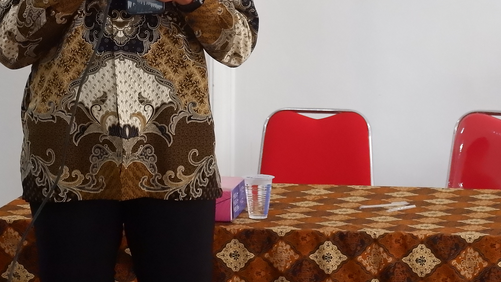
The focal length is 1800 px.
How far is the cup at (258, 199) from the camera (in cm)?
423.2
